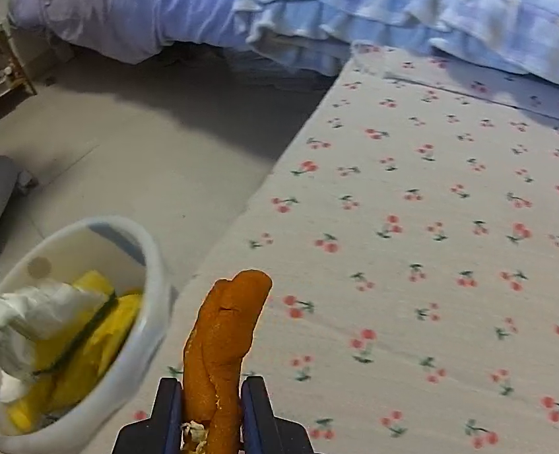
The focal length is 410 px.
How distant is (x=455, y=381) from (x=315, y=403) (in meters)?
0.071

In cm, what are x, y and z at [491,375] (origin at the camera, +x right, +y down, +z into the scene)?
(10.9, 6.9, 17.5)

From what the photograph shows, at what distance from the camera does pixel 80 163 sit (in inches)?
36.54

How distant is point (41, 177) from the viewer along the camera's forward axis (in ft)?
3.058

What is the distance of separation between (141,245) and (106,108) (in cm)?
101.8

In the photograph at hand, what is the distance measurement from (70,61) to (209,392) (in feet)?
6.083

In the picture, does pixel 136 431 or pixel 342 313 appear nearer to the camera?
pixel 136 431

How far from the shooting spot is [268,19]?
1.478 ft

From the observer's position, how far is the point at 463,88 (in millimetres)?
328

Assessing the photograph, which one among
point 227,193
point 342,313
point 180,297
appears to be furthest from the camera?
point 227,193

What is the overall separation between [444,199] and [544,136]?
0.440 ft

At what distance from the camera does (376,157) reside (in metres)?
0.286

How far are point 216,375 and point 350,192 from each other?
0.183 meters

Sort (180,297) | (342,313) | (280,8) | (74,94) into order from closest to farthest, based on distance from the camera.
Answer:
(342,313)
(180,297)
(280,8)
(74,94)

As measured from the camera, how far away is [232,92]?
3.269 feet

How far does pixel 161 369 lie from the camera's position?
198 millimetres

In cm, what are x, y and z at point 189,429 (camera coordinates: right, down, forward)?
(-2.3, 5.4, 9.6)

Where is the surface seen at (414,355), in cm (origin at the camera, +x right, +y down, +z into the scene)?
(6.9, 6.1, 18.9)

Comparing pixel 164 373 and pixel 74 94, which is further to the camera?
pixel 74 94

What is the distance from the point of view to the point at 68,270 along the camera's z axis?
314 millimetres

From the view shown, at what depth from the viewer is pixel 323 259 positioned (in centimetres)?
23.5

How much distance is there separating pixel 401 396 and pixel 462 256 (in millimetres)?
93
